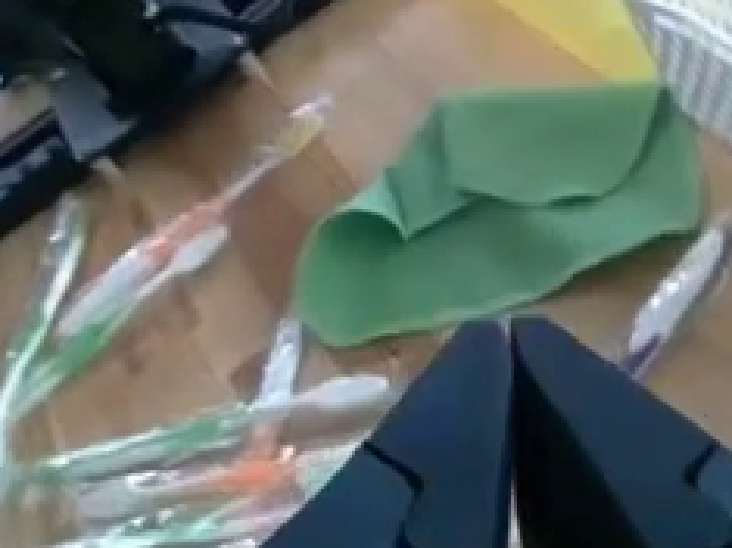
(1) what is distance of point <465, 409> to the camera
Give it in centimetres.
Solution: Roughly 8.2 centimetres.
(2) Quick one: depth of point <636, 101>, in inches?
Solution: Roughly 17.0 inches.
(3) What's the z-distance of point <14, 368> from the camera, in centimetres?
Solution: Roughly 51.4 centimetres.
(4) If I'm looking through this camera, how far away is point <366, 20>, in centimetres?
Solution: Roughly 58.7 centimetres.
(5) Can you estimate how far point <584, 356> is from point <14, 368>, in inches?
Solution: Roughly 18.3 inches.
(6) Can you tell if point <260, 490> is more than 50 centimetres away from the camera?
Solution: No.
